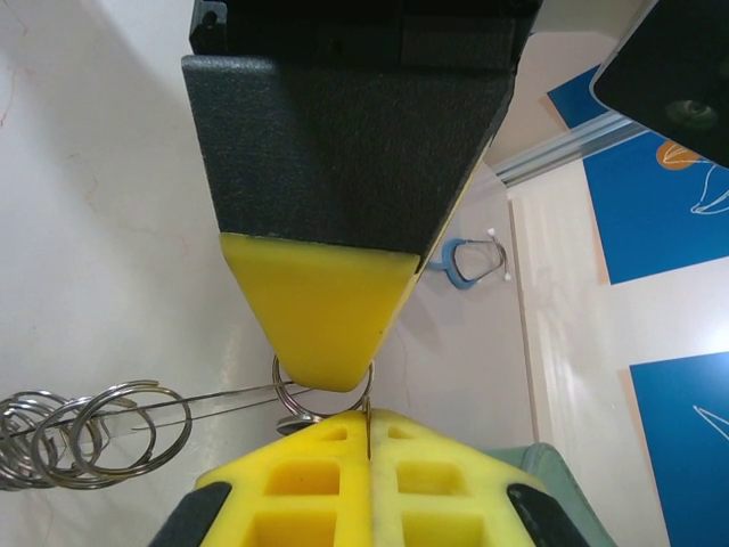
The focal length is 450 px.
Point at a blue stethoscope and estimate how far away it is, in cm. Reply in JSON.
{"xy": [449, 264], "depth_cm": 55.7}
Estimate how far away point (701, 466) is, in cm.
51.3
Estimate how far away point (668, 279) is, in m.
0.61
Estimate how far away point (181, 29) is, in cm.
34.8
